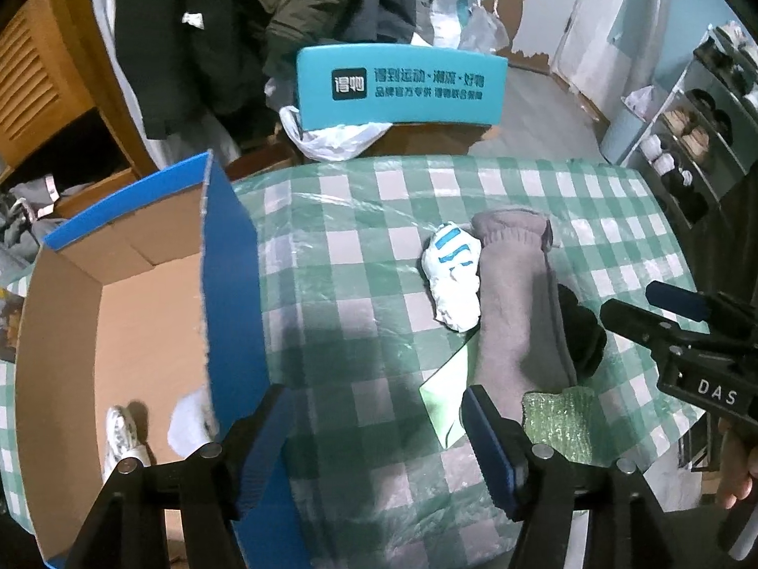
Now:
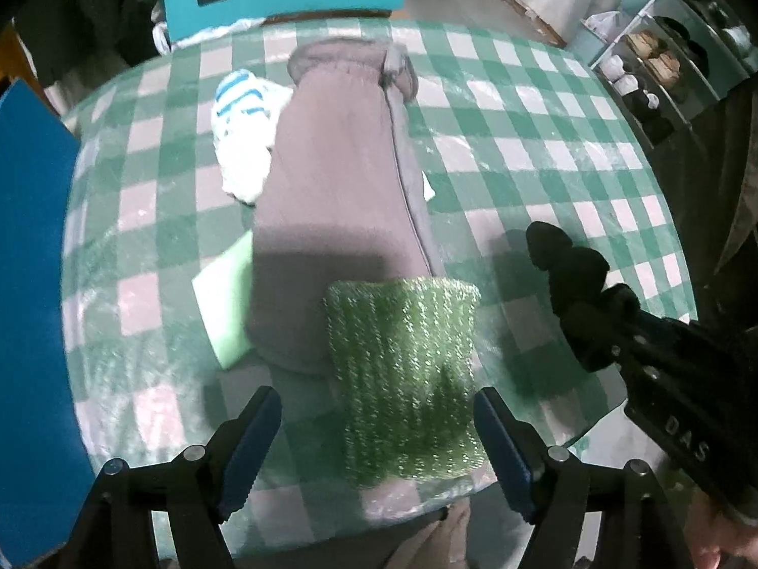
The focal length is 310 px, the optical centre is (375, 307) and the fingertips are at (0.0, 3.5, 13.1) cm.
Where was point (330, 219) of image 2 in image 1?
[528, 353]
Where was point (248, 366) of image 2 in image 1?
[460, 446]
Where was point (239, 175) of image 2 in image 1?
[456, 312]
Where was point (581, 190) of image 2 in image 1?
[642, 303]
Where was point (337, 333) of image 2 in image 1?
[530, 423]
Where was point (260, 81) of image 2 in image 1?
[467, 236]
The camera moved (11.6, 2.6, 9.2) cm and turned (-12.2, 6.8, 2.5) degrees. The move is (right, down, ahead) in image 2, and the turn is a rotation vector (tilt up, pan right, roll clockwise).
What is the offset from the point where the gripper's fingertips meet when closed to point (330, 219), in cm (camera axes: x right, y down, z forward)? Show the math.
Same point in image 1: (528, 353)
Lens distortion: too large to triangulate
Estimated depth ≈ 15.0 cm
Right of the camera ≈ -2.3 cm
Down from the camera ≈ -4.4 cm
From the fingertips = (right, down, depth) − fingertips = (-2.3, -4.4, 15.0) − (0.0, 3.5, 13.1) = (-2.3, -7.9, 1.9) cm
Is that point where the fingertips would close? no
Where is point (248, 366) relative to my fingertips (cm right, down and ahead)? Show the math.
Same point in image 1: (460, 446)
Lens distortion: too large to triangulate
Estimated depth ≈ 16.0 cm
Right of the camera ≈ -7.1 cm
Down from the camera ≈ 3.3 cm
From the fingertips = (right, down, depth) − fingertips = (-7.1, 3.3, 16.0) − (0.0, 3.5, 13.1) = (-7.1, -0.2, 2.9) cm
Is that point where the fingertips would close? no
